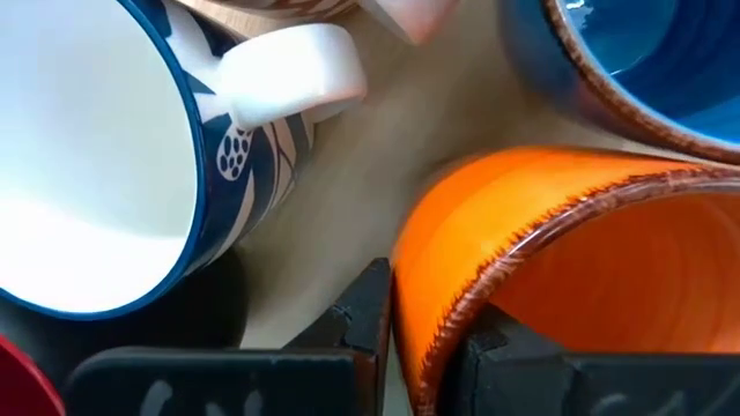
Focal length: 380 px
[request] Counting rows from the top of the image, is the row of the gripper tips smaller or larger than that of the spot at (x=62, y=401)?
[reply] Smaller.
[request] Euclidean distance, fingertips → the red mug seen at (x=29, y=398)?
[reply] Approximately 10.7 cm.
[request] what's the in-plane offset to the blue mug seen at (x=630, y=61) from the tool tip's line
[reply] 9.0 cm to the right, 6.1 cm up.
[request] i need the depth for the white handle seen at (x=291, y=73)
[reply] Approximately 7.5 cm.
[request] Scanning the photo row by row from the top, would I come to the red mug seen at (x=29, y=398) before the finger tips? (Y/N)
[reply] N.
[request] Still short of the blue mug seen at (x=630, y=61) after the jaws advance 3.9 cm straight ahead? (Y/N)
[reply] Y.
